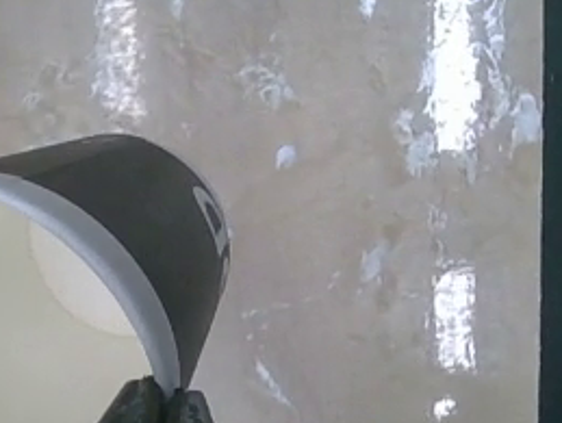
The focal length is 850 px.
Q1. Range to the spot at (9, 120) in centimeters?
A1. 35.8

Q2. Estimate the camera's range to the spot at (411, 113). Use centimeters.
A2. 36.4

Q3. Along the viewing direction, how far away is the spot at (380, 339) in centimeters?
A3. 37.6

